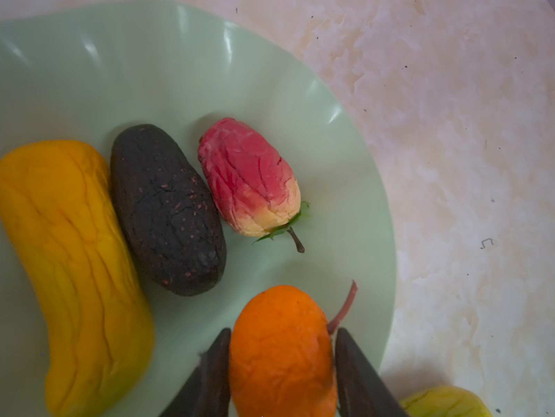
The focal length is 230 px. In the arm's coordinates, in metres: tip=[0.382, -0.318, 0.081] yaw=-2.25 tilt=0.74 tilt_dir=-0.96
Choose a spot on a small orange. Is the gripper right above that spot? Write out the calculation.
Small orange: at (283, 383)
Spot straight below the gripper: (282, 342)
Gap right in the image ≈ -0.004 m
Gap up in the image ≈ -0.006 m
Image right, in the arm's axes = (cos(yaw), sin(yaw)) = (cos(-2.25), sin(-2.25)) = (-0.628, -0.778)
Image up, in the arm's axes = (-sin(yaw), cos(yaw)) = (0.778, -0.628)
Move = gap right * image right + gap up * image up = -0.004 * (-0.628, -0.778) + (-0.006) * (0.778, -0.628) = (-0.002, 0.007) m
Goal = tip + move = (0.382, -0.318) + (-0.002, 0.007) = (0.380, -0.311) m
Length of the move = sqrt((-0.002)^2 + 0.007^2) = 0.007 m
Lined up (within 0.02 m)? 0.007 < 0.02, so yes
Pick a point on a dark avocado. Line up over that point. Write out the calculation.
Dark avocado: at (167, 214)
Spot straight below the gripper: (282, 342)
Gap right in the image ≈ -0.051 m
Gap up in the image ≈ 0.051 m
Image right, in the arm's axes = (cos(yaw), sin(yaw)) = (cos(-2.25), sin(-2.25)) = (-0.628, -0.778)
Image up, in the arm's axes = (-sin(yaw), cos(yaw)) = (0.778, -0.628)
Move = gap right * image right + gap up * image up = -0.051 * (-0.628, -0.778) + 0.051 * (0.778, -0.628) = (0.072, 0.008) m
Goal = tip + move = (0.382, -0.318) + (0.072, 0.008) = (0.454, -0.310) m
Length of the move = sqrt(0.072^2 + 0.008^2) = 0.072 m
Lined up before moving (within 0.02 m)? 0.072 >= 0.02, so no
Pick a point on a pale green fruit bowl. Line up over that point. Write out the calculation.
Pale green fruit bowl: at (79, 73)
Spot straight below the gripper: (282, 342)
Gap right in the image ≈ -0.100 m
Gap up in the image ≈ 0.117 m
Image right, in the arm's axes = (cos(yaw), sin(yaw)) = (cos(-2.25), sin(-2.25)) = (-0.628, -0.778)
Image up, in the arm's axes = (-sin(yaw), cos(yaw)) = (0.778, -0.628)
Move = gap right * image right + gap up * image up = -0.100 * (-0.628, -0.778) + 0.117 * (0.778, -0.628) = (0.154, 0.004) m
Goal = tip + move = (0.382, -0.318) + (0.154, 0.004) = (0.536, -0.314) m
Length of the move = sqrt(0.154^2 + 0.004^2) = 0.154 m
Lined up before moving (within 0.02 m)? 0.154 >= 0.02, so no
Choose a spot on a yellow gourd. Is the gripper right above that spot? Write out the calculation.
Yellow gourd: at (49, 180)
Spot straight below the gripper: (282, 342)
Gap right in the image ≈ -0.099 m
Gap up in the image ≈ 0.062 m
Image right, in the arm's axes = (cos(yaw), sin(yaw)) = (cos(-2.25), sin(-2.25)) = (-0.628, -0.778)
Image up, in the arm's axes = (-sin(yaw), cos(yaw)) = (0.778, -0.628)
Move = gap right * image right + gap up * image up = -0.099 * (-0.628, -0.778) + 0.062 * (0.778, -0.628) = (0.110, 0.038) m
Goal = tip + move = (0.382, -0.318) + (0.110, 0.038) = (0.492, -0.280) m
Length of the move = sqrt(0.110^2 + 0.038^2) = 0.116 m
Lined up (within 0.02 m)? 0.116 >= 0.02, so no
